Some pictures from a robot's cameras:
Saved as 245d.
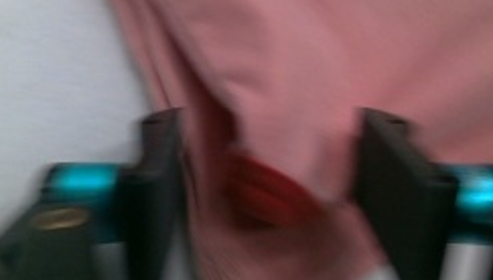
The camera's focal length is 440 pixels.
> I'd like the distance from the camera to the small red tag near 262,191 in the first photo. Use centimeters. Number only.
9.3
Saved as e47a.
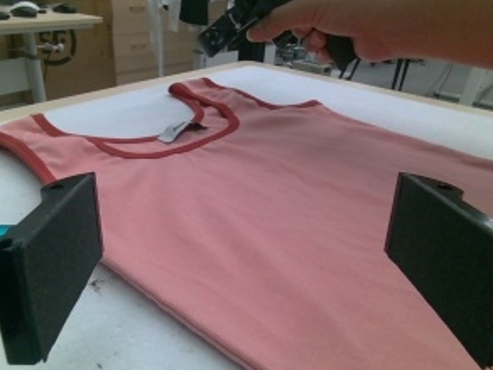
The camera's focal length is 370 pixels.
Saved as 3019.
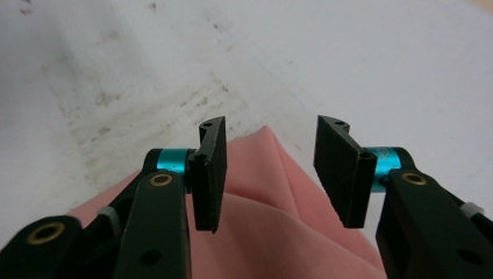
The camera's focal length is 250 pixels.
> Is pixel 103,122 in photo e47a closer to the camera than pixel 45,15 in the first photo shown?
no
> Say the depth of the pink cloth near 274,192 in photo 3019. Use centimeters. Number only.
16.9
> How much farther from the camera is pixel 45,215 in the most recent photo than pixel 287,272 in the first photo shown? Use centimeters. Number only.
8.0
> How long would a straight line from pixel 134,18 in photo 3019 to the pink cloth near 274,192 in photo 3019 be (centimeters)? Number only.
22.1
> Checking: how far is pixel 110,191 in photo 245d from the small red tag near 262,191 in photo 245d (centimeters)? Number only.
3.3
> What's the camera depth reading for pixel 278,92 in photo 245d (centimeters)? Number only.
10.1
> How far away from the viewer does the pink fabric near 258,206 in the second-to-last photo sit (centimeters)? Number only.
24.8
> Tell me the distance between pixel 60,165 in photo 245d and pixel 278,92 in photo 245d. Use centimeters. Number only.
5.0
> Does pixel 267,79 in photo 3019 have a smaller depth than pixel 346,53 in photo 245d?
no
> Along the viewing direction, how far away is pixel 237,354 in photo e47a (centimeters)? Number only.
14.9
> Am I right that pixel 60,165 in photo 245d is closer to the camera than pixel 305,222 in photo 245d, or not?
yes
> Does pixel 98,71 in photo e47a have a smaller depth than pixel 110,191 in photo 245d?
no
